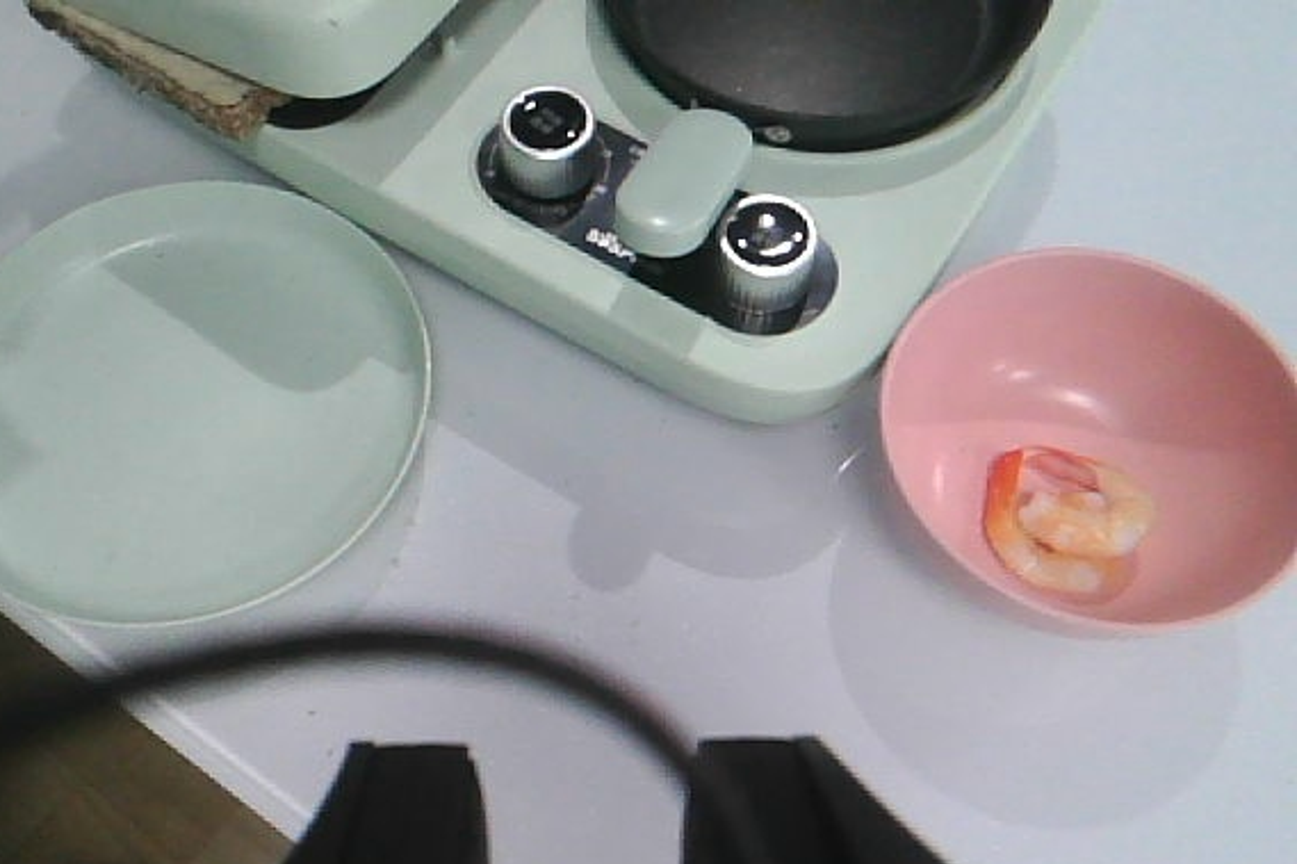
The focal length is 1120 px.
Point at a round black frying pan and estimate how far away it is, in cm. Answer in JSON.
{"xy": [819, 74], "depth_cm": 41.5}
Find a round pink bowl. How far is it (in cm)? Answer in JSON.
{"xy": [1097, 354], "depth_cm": 39.8}
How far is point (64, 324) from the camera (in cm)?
43.8
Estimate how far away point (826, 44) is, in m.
0.421
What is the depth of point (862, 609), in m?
0.392
